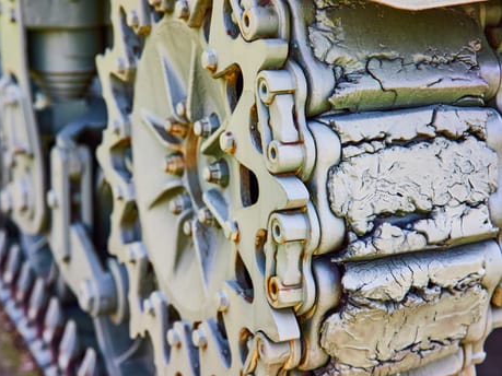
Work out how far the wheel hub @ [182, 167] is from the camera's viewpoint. around 158.8 centimetres
